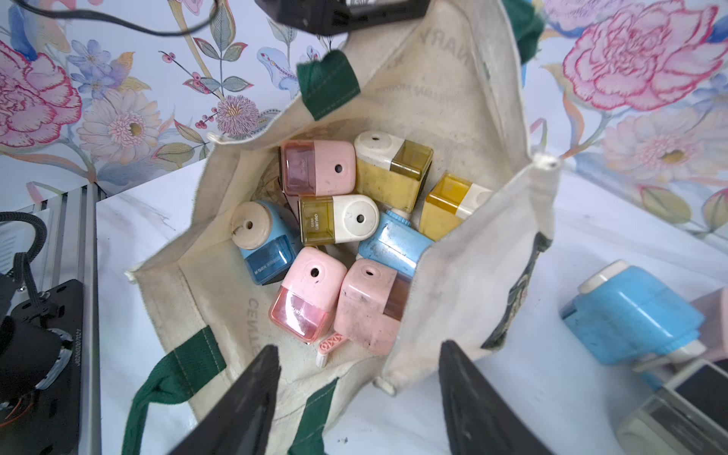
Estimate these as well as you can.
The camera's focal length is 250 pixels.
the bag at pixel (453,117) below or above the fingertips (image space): above
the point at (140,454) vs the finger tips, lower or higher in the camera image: lower
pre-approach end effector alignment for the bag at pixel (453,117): right 8.8 cm, up 6.0 cm
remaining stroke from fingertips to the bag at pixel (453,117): 18.6 cm
